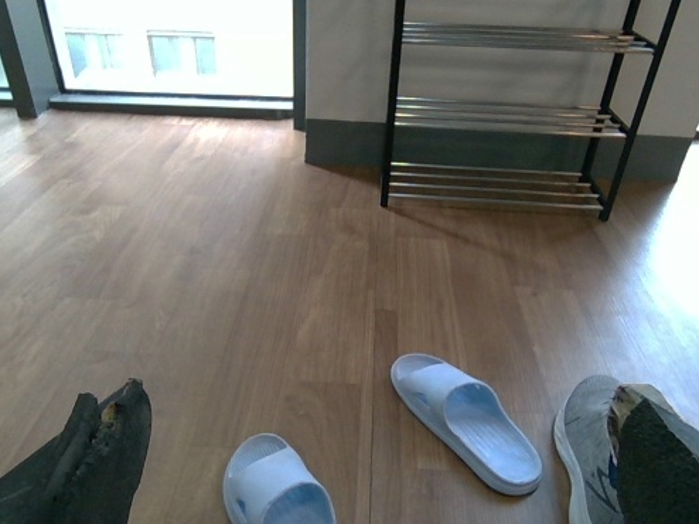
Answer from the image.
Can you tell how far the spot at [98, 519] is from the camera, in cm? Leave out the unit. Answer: 7.8
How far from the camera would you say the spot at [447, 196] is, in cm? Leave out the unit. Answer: 132.6
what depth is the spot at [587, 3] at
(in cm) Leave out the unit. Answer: 124.8
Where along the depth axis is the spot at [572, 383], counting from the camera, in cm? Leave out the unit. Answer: 80.8
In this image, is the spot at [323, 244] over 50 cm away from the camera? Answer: Yes
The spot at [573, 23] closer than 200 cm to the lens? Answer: Yes
